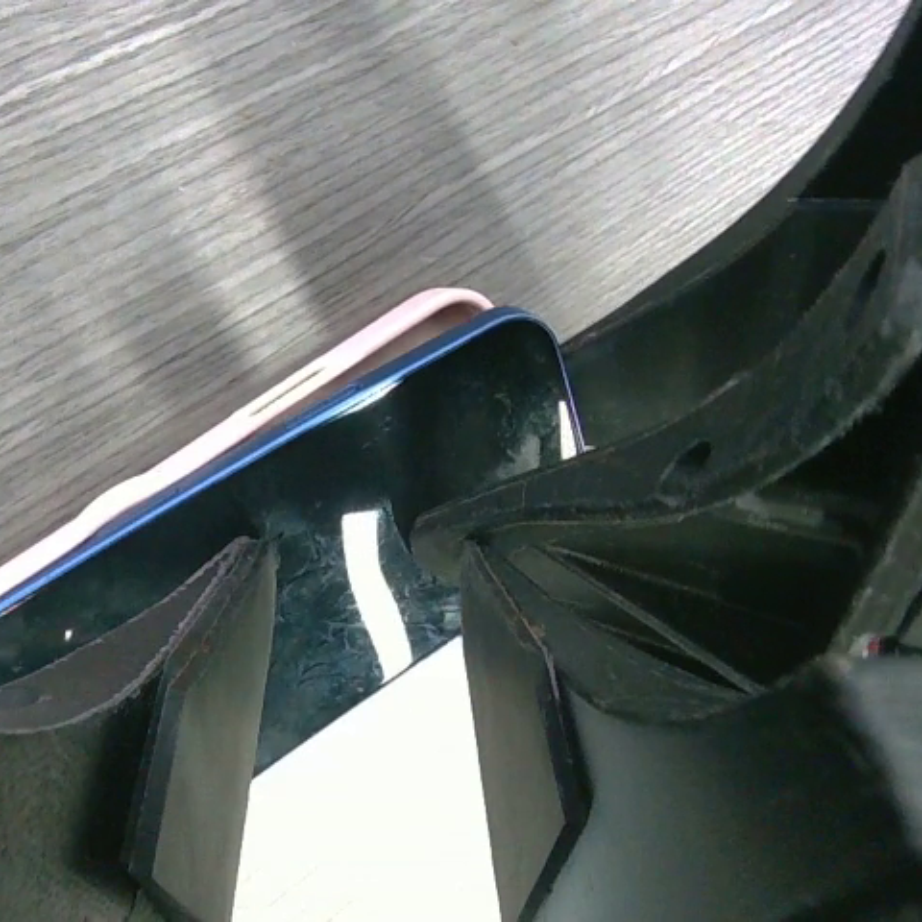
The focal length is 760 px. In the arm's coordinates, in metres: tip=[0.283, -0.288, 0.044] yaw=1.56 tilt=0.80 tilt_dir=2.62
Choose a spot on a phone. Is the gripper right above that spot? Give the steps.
Phone: pixel (431, 312)
Where the gripper would land: (331, 537)
Gap right in the picture ≈ 0.031 m
Gap up in the picture ≈ 0.047 m
Picture right, in the arm's axes = (cos(yaw), sin(yaw)) = (cos(1.56), sin(1.56)) = (0.011, 1.000)
Picture up, in the arm's axes = (-sin(yaw), cos(yaw)) = (-1.000, 0.011)
Move = gap right · picture right + gap up · picture up = 0.031 · (0.011, 1.000) + 0.047 · (-1.000, 0.011) = (-0.047, 0.032) m
New position = tip + move = (0.283, -0.288) + (-0.047, 0.032) = (0.236, -0.256) m
Distance to move = √((-0.047)² + 0.032²) = 0.057 m
Lined up (within 0.02 m)? 0.057 ≥ 0.02, so no
